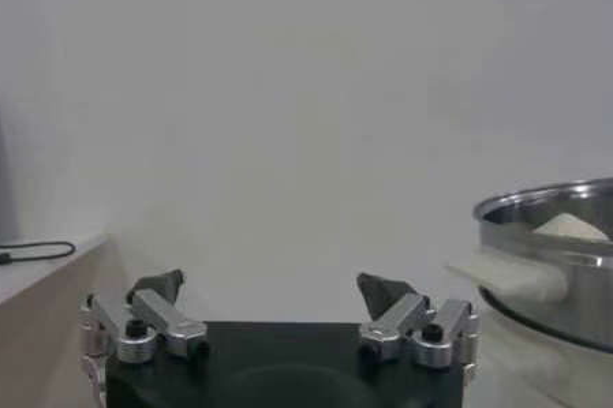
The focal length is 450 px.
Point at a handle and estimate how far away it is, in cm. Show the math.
Pixel: (520, 279)
Edges: (452, 260), (567, 292)
Apparent size = sqrt((567 - 452)^2 + (292 - 260)^2) = 119 px
Actual size ≈ 8.3 cm
Depth = focal length * actual size / apparent size = 450 * 8.3 / 119 = 31.4 cm
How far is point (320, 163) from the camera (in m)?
0.683
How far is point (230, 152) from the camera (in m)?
0.692
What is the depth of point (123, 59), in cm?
69.9
